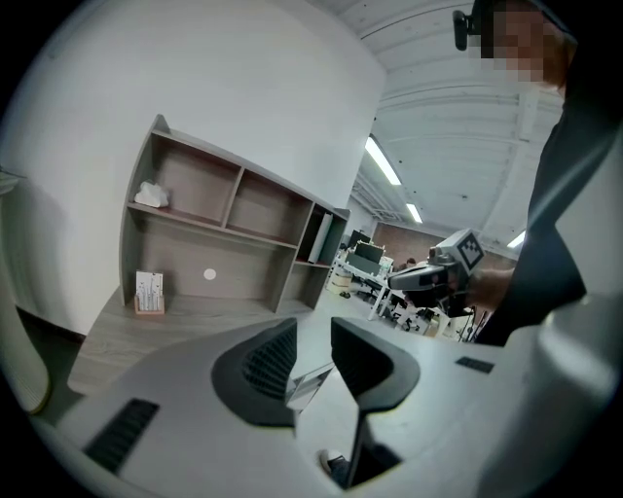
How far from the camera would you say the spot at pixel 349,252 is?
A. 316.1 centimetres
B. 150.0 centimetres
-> A.
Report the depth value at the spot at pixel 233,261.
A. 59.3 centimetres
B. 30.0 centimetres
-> A.
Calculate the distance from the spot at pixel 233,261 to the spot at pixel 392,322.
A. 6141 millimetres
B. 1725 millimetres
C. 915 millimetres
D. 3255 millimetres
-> D.
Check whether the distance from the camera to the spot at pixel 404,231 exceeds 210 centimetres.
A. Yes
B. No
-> A.
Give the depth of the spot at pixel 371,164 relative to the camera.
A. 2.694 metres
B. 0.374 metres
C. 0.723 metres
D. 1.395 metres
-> A.
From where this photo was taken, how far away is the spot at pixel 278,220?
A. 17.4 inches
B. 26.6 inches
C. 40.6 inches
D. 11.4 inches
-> B.
